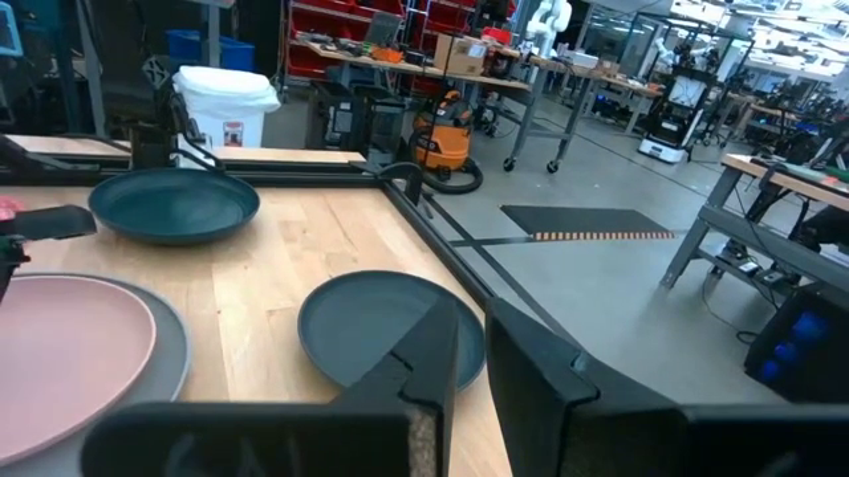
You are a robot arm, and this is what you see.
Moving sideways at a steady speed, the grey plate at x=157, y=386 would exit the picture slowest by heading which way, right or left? right
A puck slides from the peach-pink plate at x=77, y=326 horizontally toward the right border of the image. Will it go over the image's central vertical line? yes
